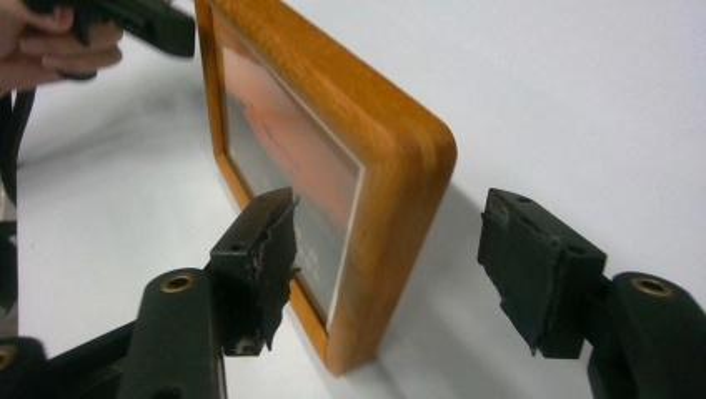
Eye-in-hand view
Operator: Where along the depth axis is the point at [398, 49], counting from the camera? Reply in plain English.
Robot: The point at [398, 49] sits 11.6 inches from the camera.
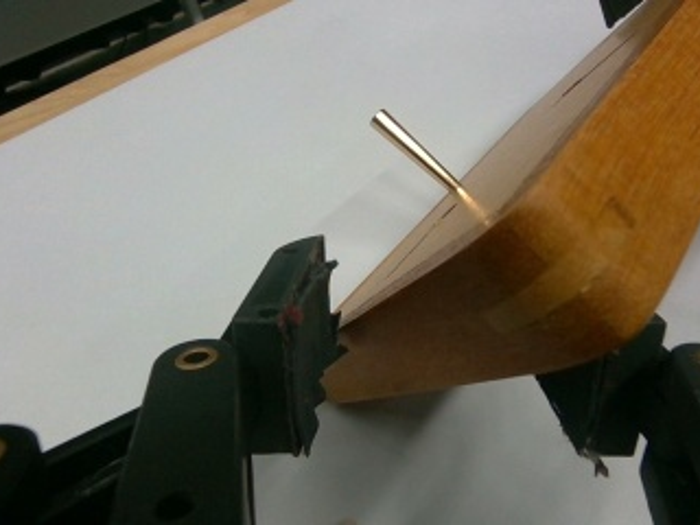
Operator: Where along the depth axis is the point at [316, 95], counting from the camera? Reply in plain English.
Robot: The point at [316, 95] sits 11.2 inches from the camera.
